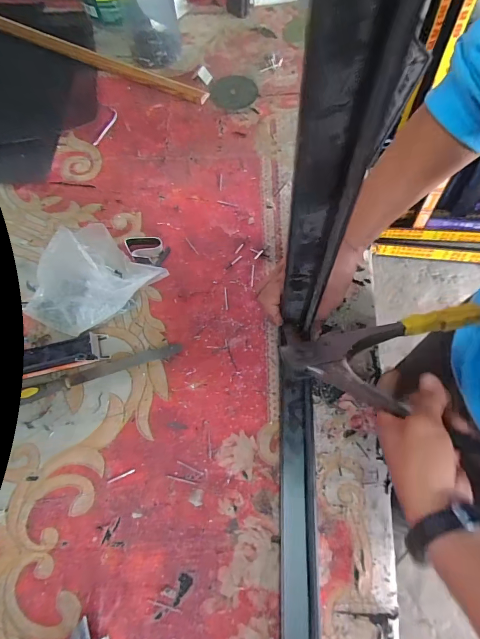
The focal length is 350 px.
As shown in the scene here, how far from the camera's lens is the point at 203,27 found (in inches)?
27.97

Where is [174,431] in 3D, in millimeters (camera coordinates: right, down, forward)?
(-83, 143, 450)

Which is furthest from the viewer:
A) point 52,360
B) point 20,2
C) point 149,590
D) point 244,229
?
point 20,2

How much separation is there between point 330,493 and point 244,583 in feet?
0.45

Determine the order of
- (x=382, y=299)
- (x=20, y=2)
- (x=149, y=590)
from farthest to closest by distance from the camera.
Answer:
(x=382, y=299)
(x=20, y=2)
(x=149, y=590)

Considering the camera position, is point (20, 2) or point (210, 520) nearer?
point (210, 520)

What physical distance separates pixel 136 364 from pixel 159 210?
25.2 cm

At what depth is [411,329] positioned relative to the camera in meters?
0.43

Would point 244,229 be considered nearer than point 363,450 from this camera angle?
No

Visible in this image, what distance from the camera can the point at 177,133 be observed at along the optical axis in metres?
0.62

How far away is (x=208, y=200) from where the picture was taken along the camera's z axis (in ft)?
1.88

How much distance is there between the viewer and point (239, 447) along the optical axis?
17.59 inches

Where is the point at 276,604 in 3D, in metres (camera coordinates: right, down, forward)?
(0.040, 0.313, 0.389)

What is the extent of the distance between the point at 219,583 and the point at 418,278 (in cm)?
130.0

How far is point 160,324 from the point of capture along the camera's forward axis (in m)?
0.50

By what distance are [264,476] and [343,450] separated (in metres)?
0.10

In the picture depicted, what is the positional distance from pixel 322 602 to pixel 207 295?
393mm

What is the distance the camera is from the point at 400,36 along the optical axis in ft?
0.42

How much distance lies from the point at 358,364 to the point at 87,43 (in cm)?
78.8

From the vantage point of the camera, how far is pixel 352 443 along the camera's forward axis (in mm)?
443

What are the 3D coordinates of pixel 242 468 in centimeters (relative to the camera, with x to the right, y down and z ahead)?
(0.3, 18.4, 43.8)

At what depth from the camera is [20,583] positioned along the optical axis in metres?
0.40

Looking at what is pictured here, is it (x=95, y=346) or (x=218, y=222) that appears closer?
(x=95, y=346)
